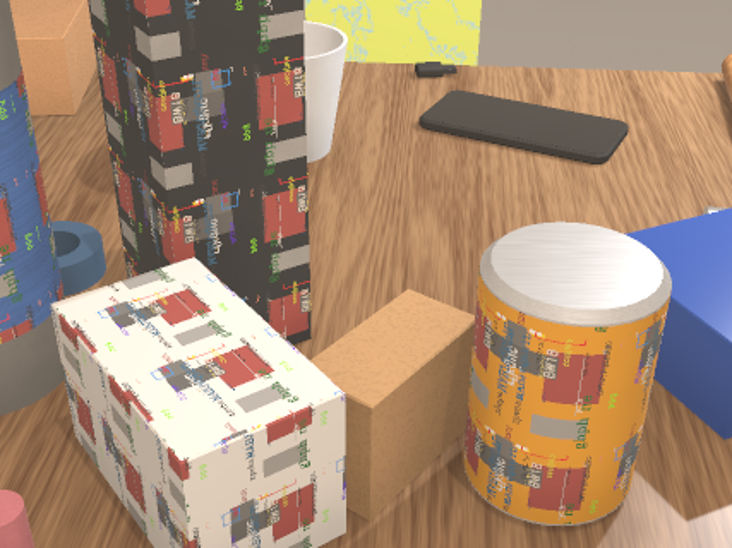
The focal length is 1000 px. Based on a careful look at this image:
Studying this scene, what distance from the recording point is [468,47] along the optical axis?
2.790 metres

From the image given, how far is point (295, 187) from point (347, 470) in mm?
143

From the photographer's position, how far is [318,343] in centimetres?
53.3

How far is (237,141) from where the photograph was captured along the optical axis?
45.5 cm

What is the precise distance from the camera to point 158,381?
0.382 metres

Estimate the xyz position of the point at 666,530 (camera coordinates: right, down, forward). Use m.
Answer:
(0.126, 0.108, 0.421)

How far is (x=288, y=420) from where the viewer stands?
36.6cm

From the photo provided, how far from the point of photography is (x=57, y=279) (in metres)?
0.489

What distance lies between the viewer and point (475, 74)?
87.6 cm

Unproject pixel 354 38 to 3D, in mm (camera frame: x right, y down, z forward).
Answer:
(-34, -652, 2799)

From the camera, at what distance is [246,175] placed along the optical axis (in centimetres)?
46.6
